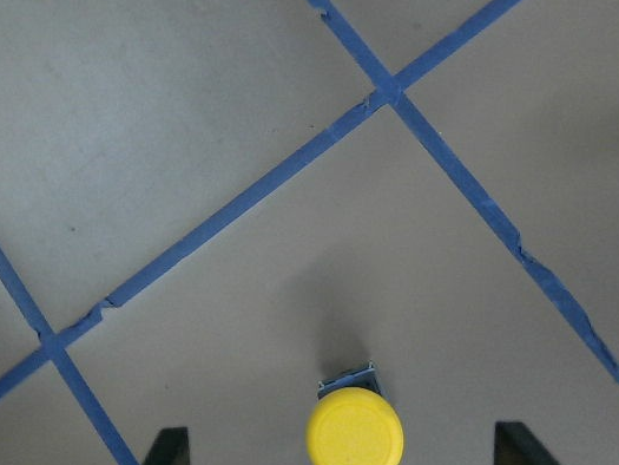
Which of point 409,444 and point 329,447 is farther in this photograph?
point 409,444

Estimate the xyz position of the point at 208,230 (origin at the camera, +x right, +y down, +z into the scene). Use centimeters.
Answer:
(-6.5, -0.1, 34.8)

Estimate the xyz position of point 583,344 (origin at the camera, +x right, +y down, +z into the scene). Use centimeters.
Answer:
(15.5, 6.3, 31.2)

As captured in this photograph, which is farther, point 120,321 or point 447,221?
point 120,321

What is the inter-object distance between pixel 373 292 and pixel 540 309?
0.315 feet

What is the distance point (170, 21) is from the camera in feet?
1.166

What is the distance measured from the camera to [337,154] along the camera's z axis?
338 mm

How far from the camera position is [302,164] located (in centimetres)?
34.1

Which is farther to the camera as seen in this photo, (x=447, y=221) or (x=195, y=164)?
(x=195, y=164)

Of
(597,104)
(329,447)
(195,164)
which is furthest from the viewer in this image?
(195,164)

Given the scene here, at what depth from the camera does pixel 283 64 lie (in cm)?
34.5

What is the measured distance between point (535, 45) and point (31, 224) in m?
0.338

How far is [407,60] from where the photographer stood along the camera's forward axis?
334mm

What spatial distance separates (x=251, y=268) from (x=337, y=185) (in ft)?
0.245

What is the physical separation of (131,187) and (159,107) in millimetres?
55

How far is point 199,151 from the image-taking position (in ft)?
1.153

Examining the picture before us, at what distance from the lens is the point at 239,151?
34.8cm

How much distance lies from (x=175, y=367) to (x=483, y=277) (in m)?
0.201

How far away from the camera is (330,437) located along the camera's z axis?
0.254 metres

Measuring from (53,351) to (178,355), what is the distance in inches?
3.43

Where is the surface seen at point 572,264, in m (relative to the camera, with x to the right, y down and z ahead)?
(0.150, 0.019, 0.316)

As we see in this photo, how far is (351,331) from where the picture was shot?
335 mm

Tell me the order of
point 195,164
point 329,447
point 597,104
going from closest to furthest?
point 329,447
point 597,104
point 195,164
